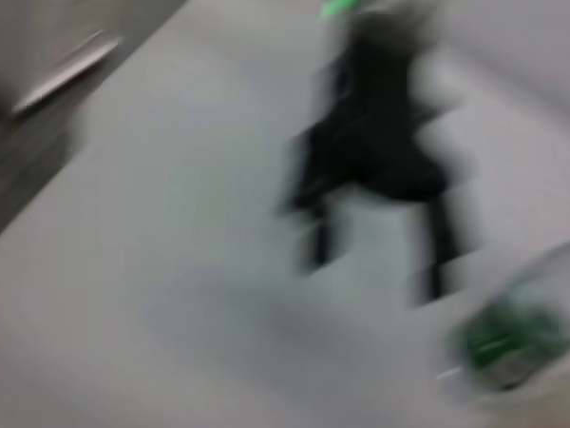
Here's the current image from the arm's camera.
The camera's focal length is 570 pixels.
Prompt: Which one's further back, the spot at (39, 315) or the spot at (560, 221)?
Response: spot at (560, 221)

Prompt: what depth is the spot at (345, 158) at
Use millimeters.
Response: 345

Prompt: Depth check: which is nearer the camera, the spot at (468, 136) or the spot at (423, 331)?
Response: spot at (423, 331)

